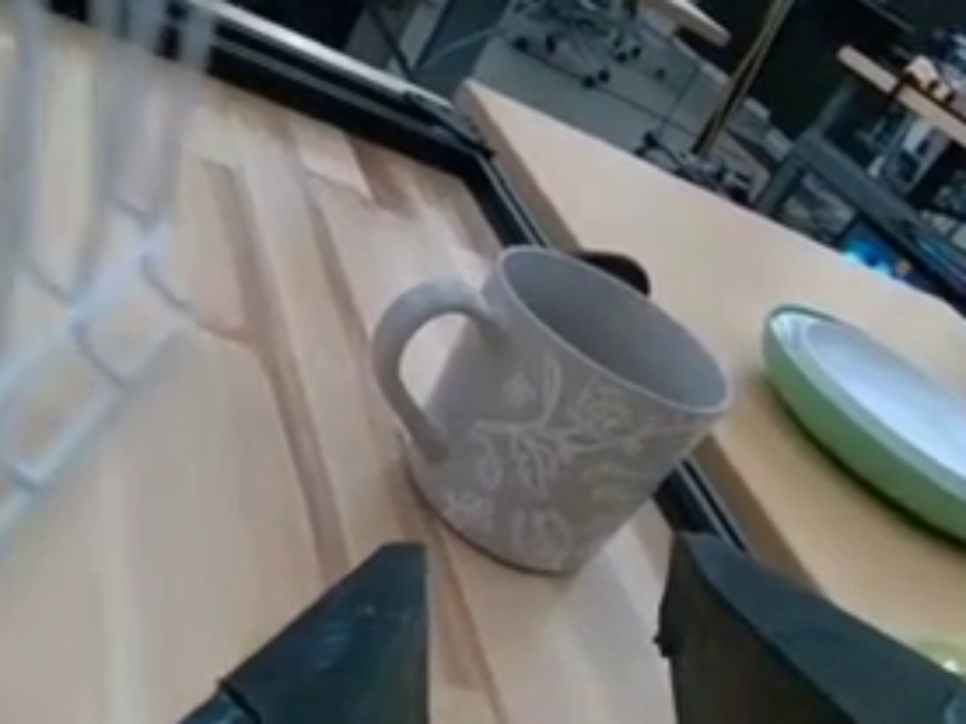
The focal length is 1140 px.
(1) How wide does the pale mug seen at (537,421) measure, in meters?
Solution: 0.128
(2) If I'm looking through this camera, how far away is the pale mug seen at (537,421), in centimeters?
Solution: 40.4
